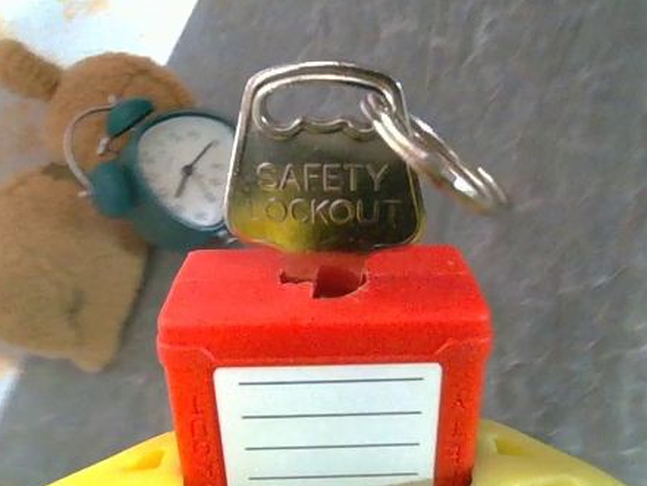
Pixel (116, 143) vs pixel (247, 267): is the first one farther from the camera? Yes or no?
Yes.
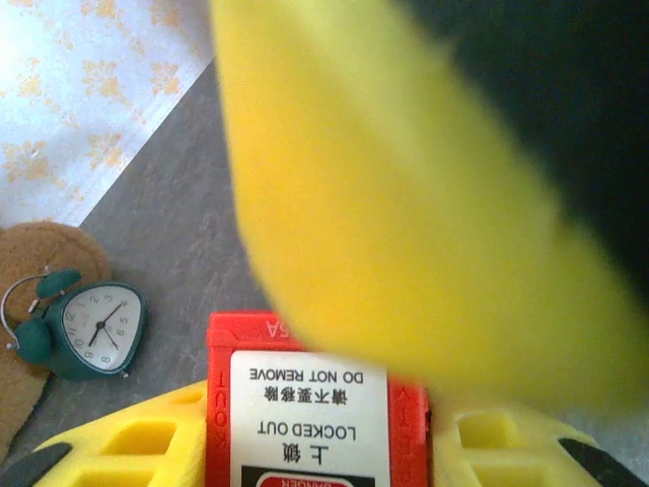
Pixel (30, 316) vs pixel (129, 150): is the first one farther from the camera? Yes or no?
No.
